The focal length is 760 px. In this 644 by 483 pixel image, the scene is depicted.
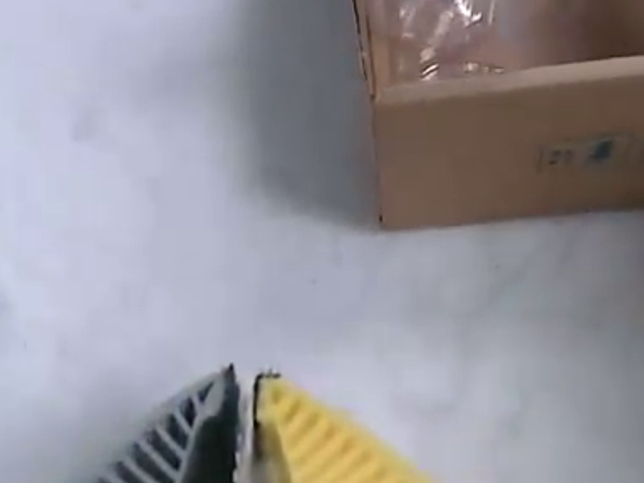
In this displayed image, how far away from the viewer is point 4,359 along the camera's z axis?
187 millimetres

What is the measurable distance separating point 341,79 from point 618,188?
0.079m

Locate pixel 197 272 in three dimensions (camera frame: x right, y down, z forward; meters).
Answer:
(-0.032, 0.008, 0.190)

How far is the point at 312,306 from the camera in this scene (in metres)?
0.182

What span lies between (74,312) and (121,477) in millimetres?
96

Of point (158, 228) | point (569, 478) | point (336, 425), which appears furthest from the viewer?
point (158, 228)

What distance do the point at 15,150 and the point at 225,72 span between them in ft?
0.213

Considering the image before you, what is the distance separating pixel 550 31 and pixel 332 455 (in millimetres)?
144

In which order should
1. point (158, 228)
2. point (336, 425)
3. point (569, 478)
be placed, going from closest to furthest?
point (336, 425), point (569, 478), point (158, 228)

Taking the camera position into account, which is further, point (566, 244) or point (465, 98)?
point (566, 244)

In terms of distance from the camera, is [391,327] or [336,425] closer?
[336,425]

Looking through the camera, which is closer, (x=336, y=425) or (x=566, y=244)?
(x=336, y=425)

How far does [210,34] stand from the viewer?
22.5cm

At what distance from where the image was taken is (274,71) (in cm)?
21.6

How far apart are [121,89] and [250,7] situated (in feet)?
0.150

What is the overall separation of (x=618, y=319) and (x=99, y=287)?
12.4 centimetres

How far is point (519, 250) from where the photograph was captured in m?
0.181

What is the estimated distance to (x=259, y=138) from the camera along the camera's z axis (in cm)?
20.6

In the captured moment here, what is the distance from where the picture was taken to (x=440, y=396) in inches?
6.61

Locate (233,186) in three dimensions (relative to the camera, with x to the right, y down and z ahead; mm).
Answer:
(-23, -14, 200)

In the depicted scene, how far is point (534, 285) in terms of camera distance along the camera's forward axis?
6.95 inches

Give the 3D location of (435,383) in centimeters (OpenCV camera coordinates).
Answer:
(2.5, 3.2, 16.9)

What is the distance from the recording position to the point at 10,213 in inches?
8.12
